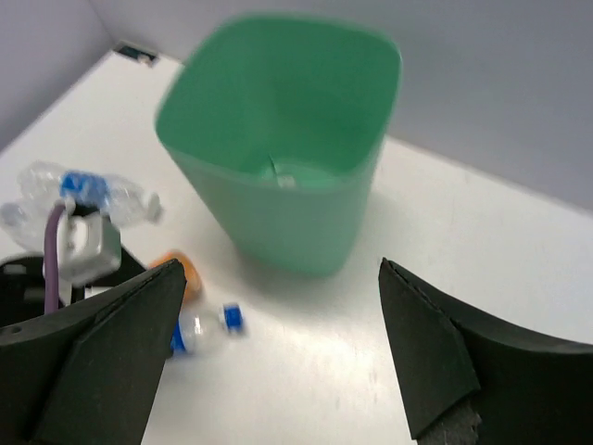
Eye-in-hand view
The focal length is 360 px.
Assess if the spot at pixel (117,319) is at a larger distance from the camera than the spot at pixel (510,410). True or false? true
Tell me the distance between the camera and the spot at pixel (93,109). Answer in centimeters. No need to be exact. 71 centimetres
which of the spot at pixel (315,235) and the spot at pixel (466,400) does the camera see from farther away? the spot at pixel (315,235)
